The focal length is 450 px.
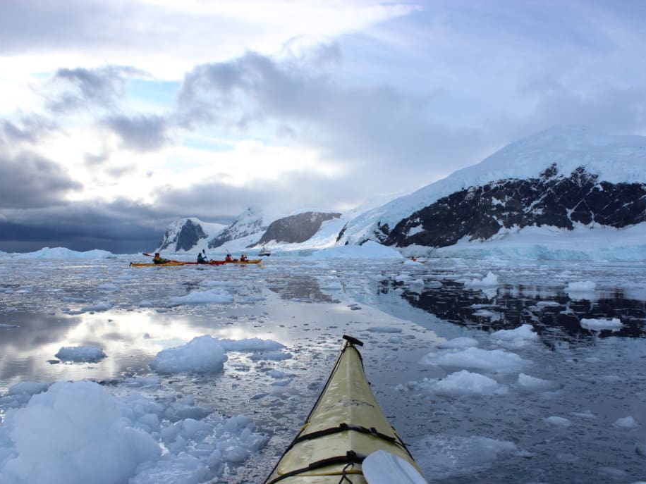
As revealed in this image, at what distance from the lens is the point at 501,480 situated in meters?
3.13

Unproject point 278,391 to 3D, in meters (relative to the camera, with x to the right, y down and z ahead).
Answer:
(-0.50, 1.70, 5.11)

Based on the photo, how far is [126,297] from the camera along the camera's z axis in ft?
47.4

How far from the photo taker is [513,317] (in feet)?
34.1

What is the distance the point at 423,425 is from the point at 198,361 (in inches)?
128

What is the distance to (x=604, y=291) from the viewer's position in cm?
1641

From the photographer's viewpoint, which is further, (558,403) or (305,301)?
(305,301)

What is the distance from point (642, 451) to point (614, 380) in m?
2.14

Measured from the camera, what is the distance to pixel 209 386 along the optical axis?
17.6ft

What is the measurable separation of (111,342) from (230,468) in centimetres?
525

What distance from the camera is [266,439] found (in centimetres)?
382

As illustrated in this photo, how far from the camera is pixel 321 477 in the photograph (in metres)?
2.35

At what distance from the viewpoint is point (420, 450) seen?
3.60 metres

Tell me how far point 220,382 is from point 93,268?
3381 cm

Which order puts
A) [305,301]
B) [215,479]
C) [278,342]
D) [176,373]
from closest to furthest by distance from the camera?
[215,479]
[176,373]
[278,342]
[305,301]

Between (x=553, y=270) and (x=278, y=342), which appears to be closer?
(x=278, y=342)

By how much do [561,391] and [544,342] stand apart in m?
2.85

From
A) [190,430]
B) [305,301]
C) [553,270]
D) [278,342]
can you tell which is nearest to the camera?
[190,430]

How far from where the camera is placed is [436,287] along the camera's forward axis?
1860cm

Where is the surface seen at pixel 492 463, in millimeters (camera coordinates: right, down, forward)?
(1305, 1705, 3407)

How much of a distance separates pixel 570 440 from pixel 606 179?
8852 cm

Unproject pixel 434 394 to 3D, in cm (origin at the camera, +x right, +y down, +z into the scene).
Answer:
(126, 173, 501)
